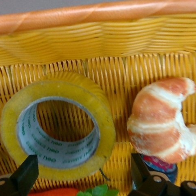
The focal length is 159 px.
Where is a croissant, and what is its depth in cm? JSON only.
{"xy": [163, 118], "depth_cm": 15.0}
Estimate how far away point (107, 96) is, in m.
0.187
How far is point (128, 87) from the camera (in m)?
0.183
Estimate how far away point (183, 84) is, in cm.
15.1
